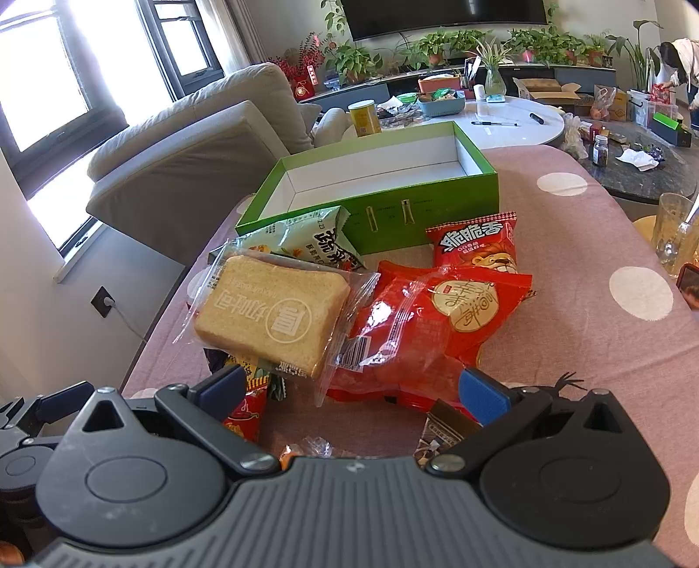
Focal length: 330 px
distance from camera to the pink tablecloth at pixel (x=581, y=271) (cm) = 24.4
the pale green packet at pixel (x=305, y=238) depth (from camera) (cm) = 26.9
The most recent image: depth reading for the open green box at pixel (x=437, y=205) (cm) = 29.8
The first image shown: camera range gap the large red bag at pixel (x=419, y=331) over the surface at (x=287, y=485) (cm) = 13.9
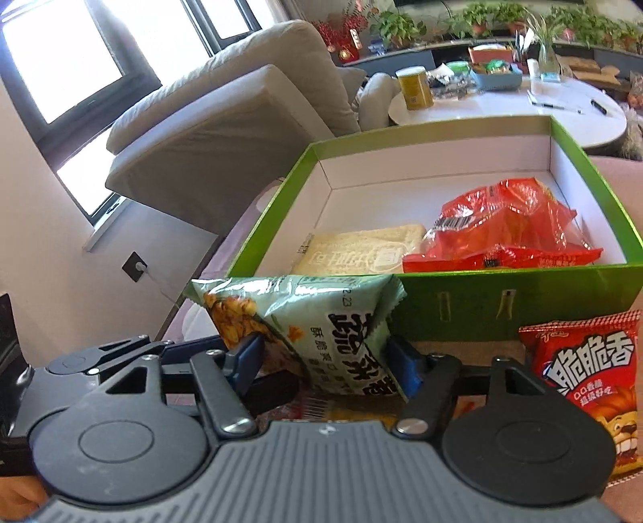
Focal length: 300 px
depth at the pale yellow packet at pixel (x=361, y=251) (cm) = 23.3
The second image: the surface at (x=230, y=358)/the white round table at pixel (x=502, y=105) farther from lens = white round table at pixel (x=502, y=105)
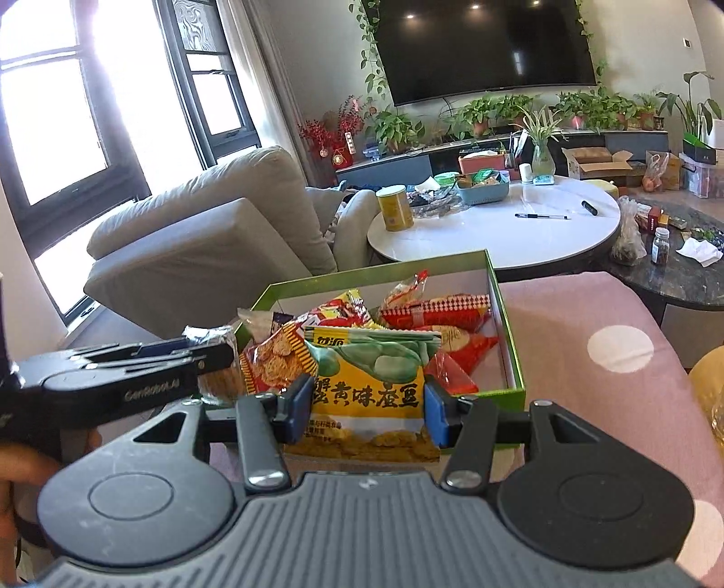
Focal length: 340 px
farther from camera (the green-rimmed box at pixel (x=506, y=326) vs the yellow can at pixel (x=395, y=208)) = yellow can
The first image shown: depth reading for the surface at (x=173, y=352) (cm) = 31.8
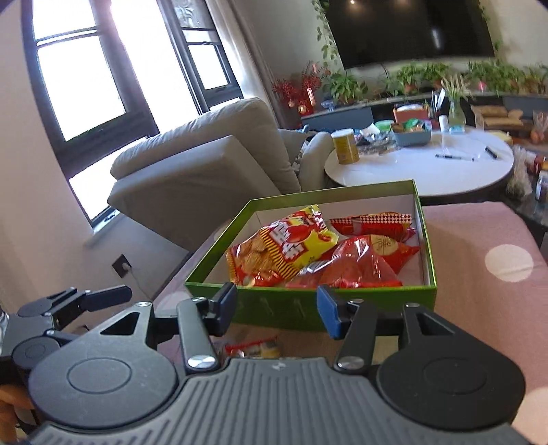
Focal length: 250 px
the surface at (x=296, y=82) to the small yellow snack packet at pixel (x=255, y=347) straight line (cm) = 245.5
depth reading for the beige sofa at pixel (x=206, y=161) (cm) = 51.4
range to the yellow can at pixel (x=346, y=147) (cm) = 86.5
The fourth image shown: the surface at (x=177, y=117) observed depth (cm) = 156.8
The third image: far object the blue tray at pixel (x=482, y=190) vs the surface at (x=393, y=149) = surface at (x=393, y=149)
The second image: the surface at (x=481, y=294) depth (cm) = 13.8
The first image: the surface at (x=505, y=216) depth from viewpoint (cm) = 28.7
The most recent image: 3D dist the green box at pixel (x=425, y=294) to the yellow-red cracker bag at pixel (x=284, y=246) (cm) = 16.2
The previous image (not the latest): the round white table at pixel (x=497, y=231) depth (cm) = 76.1
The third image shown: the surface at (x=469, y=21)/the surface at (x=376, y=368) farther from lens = surface at (x=469, y=21)
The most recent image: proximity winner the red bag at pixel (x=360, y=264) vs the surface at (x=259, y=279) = red bag at pixel (x=360, y=264)
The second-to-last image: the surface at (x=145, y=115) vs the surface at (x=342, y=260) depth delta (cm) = 41.4
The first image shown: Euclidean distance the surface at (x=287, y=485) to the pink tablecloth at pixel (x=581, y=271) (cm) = 29.8
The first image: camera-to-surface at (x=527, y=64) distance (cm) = 171.1
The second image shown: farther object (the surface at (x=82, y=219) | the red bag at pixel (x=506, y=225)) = surface at (x=82, y=219)
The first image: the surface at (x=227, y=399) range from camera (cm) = 10.3
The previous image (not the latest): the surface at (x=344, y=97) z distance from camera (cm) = 212.4
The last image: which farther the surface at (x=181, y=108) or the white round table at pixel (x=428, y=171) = surface at (x=181, y=108)
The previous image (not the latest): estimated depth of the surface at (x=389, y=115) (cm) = 205.2
